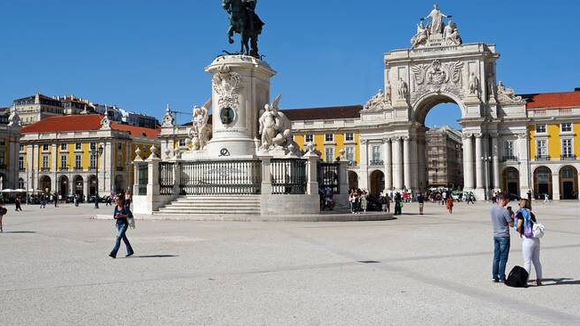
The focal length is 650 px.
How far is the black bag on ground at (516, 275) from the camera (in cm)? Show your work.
Edge pixels: (504, 281), (528, 281)
Actual size ≈ 32.3 cm
Size in pixels = 528 − 504 = 24 px
Distance from the camera = focal length × actual size / size in pixels = 650 × 32.3 / 24 = 874.8 cm
